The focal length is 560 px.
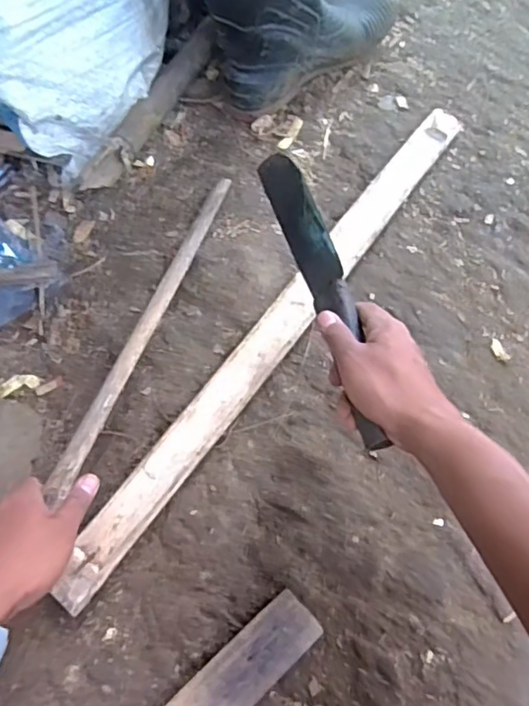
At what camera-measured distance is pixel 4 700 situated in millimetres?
480

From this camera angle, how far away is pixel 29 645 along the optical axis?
1.631ft

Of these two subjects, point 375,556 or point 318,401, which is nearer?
point 375,556

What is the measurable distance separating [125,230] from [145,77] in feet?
0.72

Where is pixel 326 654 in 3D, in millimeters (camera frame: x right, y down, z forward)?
(53, 258, 482)

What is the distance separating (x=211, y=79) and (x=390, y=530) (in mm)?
686

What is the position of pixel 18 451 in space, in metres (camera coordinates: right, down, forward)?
(-0.246, 0.098, 0.565)

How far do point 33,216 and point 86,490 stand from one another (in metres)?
0.41

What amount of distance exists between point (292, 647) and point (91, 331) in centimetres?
39.2

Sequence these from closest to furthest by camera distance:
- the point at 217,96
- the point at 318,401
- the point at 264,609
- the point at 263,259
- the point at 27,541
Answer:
the point at 27,541 < the point at 264,609 < the point at 318,401 < the point at 263,259 < the point at 217,96

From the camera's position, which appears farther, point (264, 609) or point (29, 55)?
point (29, 55)

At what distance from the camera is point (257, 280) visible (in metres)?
0.63

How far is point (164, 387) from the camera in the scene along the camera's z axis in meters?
0.60

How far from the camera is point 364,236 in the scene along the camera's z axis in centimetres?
64.9

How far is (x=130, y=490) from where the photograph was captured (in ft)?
1.75

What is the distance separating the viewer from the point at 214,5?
2.074ft

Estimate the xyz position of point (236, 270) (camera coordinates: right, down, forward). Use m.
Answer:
(-0.031, -0.092, 0.627)

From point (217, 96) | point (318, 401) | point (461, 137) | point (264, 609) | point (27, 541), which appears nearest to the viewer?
point (27, 541)

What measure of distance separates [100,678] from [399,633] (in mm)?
257

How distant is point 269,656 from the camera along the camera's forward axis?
46.2cm

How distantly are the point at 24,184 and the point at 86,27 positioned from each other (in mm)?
209

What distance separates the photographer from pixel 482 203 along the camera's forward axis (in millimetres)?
680

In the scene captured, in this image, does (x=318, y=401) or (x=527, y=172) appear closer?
(x=318, y=401)
